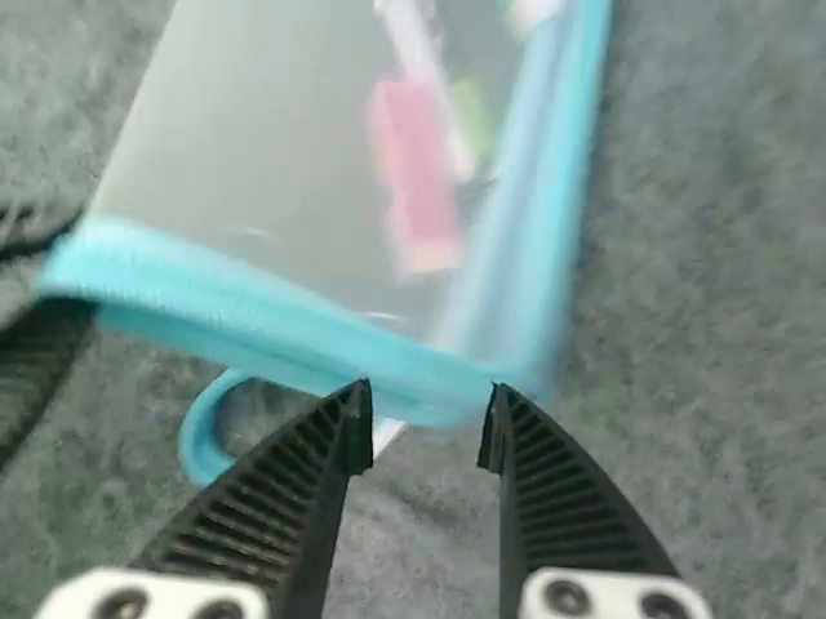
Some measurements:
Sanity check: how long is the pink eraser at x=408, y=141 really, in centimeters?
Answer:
Somewhere around 7.5cm.
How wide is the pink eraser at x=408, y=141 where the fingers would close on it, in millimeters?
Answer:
Approximately 26mm.
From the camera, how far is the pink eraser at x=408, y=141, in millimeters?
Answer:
It's roughly 228mm from the lens.
